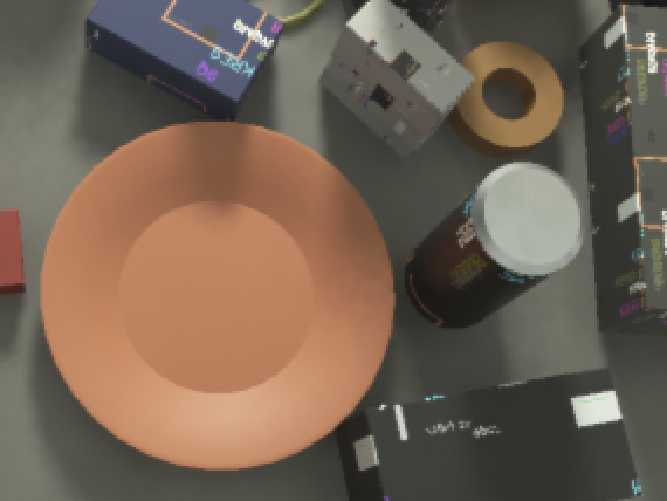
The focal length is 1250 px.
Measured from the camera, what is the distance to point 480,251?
56.8 cm

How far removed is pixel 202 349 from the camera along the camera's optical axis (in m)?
0.655

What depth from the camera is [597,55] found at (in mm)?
717

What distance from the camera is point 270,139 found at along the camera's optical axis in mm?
672

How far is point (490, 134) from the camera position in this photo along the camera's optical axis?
27.58 inches

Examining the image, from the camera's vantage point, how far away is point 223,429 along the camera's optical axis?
2.092 feet

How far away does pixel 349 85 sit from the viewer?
685mm

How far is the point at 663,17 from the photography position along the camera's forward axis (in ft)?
2.264

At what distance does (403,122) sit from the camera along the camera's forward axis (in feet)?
2.207

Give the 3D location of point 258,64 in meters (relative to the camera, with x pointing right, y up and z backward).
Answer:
(-0.040, 0.100, -0.664)
